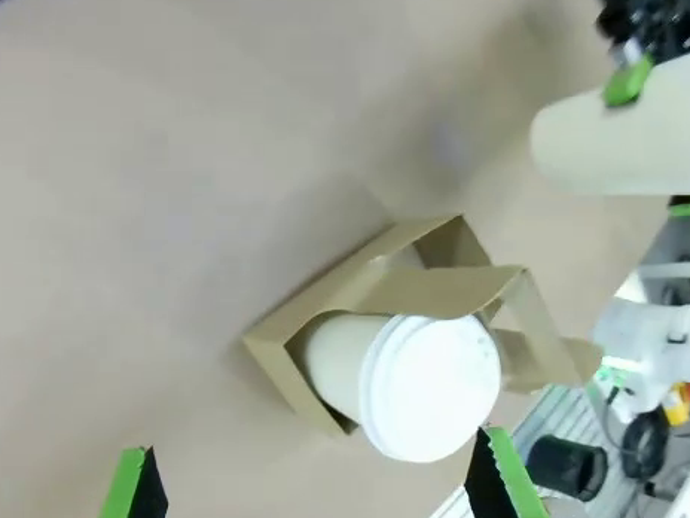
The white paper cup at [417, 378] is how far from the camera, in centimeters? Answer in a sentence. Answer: Measured from the camera, the white paper cup at [417, 378] is 27.1 cm away.
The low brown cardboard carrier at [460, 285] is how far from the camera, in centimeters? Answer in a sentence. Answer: Measured from the camera, the low brown cardboard carrier at [460, 285] is 27.6 cm away.
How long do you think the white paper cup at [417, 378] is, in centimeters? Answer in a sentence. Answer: Tip to tip, the white paper cup at [417, 378] measures about 11.0 cm.
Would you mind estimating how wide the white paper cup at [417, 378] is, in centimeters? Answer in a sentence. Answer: The white paper cup at [417, 378] has a width of 7.7 cm.
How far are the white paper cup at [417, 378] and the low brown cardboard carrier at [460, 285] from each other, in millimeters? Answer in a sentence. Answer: The estimated distance from the low brown cardboard carrier at [460, 285] to the white paper cup at [417, 378] is 55 mm.
